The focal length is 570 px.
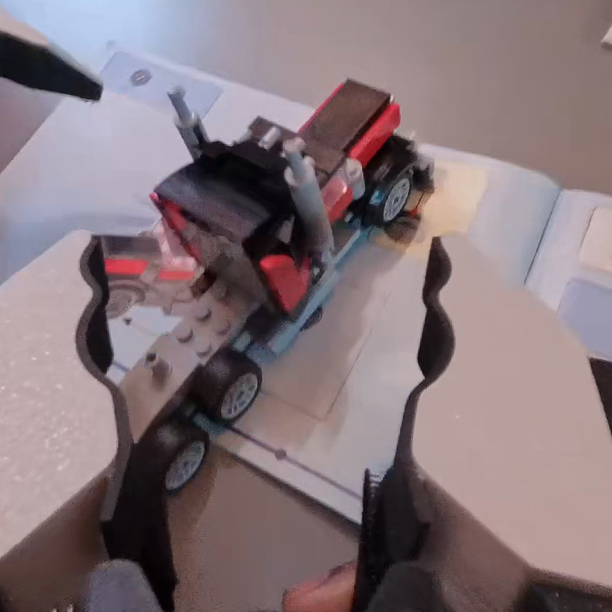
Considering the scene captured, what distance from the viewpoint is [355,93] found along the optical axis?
17.3cm

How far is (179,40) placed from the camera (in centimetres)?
24.1

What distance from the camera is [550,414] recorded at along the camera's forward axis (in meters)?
0.084

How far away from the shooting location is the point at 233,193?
0.146 m

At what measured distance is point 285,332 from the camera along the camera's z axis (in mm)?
172

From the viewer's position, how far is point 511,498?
72mm

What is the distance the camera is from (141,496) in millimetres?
157

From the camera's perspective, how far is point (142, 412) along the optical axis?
0.157 meters
